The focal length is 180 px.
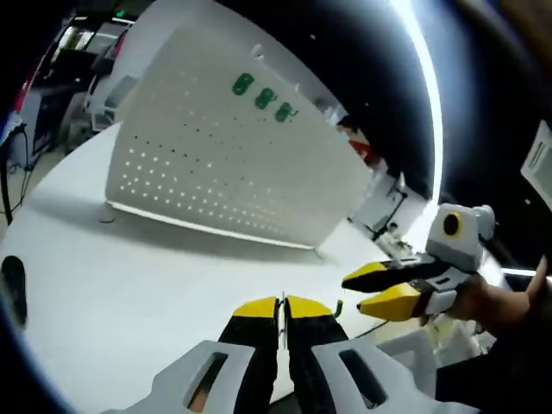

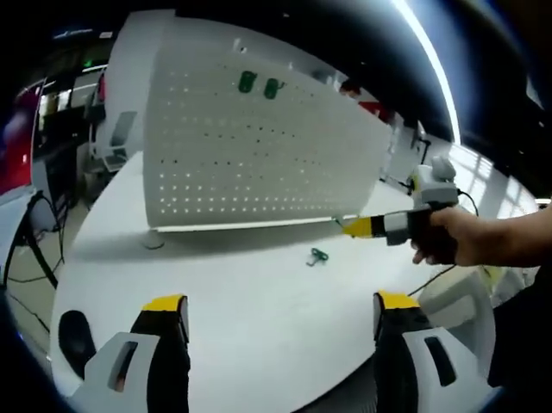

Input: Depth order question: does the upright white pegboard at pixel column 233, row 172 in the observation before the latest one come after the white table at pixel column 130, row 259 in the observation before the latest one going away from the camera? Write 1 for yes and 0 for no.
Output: 1
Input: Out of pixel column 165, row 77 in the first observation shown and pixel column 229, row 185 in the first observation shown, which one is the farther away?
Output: pixel column 229, row 185 in the first observation shown
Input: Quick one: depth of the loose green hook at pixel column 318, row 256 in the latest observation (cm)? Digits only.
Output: 39.6
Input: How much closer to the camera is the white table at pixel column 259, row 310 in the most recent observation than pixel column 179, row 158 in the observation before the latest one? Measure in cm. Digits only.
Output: 4.0
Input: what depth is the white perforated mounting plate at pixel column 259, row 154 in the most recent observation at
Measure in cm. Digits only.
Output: 36.1
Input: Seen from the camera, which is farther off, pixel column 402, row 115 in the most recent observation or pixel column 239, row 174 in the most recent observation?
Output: pixel column 402, row 115 in the most recent observation
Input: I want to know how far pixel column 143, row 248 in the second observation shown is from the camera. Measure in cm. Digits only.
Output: 27.7
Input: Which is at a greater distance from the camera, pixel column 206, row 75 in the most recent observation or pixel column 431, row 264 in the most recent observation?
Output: pixel column 206, row 75 in the most recent observation
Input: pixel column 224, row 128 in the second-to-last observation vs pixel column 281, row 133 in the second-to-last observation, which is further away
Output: pixel column 281, row 133 in the second-to-last observation
